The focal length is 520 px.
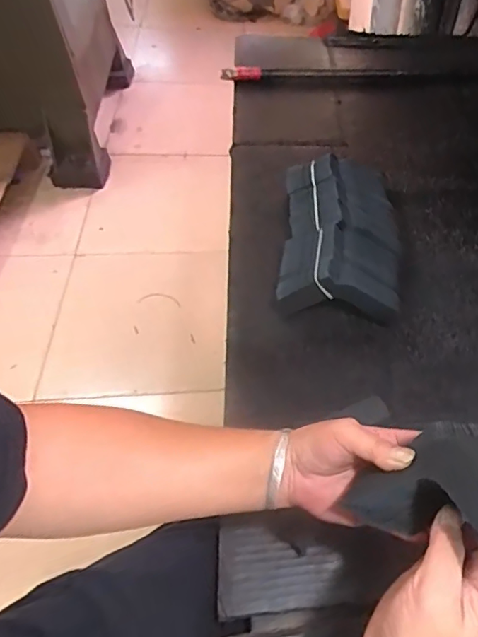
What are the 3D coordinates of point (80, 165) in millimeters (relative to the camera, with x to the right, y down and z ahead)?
(-515, -549, 1939)

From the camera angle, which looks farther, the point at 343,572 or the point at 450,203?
the point at 450,203

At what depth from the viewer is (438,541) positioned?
31.7cm

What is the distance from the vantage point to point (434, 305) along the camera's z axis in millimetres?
648

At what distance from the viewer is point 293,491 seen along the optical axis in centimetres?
41.3

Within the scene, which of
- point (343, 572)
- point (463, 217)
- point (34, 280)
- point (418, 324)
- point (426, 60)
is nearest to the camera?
point (343, 572)

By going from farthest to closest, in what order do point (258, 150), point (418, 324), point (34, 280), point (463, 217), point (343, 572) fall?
point (34, 280) > point (258, 150) > point (463, 217) > point (418, 324) > point (343, 572)

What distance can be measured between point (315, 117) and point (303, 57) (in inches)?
6.77

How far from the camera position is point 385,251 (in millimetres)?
672

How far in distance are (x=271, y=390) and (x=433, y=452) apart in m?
0.308

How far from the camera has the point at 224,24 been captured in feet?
8.293

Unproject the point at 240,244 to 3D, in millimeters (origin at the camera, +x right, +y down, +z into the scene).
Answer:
(13, -110, 740)

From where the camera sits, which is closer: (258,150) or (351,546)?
(351,546)

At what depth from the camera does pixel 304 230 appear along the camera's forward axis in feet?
2.246

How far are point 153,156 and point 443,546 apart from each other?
6.277ft

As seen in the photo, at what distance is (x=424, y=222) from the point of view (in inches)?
28.95

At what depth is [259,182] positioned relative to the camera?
33.07 inches

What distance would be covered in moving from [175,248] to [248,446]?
1366mm

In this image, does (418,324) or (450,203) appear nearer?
(418,324)

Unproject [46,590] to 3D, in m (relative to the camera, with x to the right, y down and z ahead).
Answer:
(-0.161, 0.241, 0.543)

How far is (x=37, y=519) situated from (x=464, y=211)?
66.5 cm

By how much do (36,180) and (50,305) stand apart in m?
0.554

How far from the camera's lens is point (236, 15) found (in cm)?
246.0
